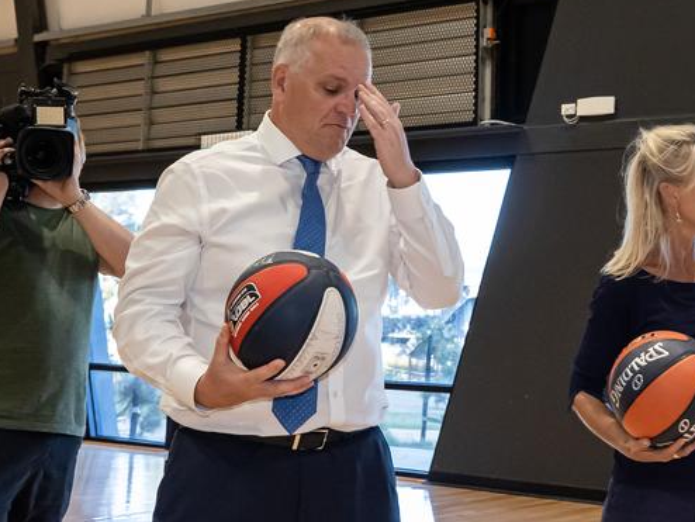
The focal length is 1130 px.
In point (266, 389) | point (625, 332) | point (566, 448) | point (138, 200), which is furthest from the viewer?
point (138, 200)

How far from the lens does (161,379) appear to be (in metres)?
1.78

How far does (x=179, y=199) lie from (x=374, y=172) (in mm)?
376

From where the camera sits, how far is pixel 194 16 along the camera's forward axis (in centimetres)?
903

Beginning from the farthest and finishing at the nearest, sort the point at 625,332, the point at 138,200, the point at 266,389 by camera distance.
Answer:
the point at 138,200, the point at 625,332, the point at 266,389

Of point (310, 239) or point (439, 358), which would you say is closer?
point (310, 239)

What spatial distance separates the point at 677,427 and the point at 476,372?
211 inches

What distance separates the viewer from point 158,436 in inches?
368

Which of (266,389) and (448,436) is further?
(448,436)

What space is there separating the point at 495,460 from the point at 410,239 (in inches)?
220

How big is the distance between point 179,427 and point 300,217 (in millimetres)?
409

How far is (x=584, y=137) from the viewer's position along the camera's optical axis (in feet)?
24.1

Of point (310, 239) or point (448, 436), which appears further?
point (448, 436)

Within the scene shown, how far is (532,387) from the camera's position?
7.27 metres

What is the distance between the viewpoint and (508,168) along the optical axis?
25.5 feet

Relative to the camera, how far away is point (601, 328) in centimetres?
238

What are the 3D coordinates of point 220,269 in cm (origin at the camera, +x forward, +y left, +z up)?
(188, 21, -1)

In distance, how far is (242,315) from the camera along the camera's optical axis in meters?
1.67

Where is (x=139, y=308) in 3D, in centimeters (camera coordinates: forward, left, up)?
(182, 34, -8)

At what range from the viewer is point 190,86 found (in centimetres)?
917

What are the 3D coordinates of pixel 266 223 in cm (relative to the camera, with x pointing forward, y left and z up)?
(192, 14, 6)

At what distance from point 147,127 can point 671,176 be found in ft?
24.7

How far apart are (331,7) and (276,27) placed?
0.51 m
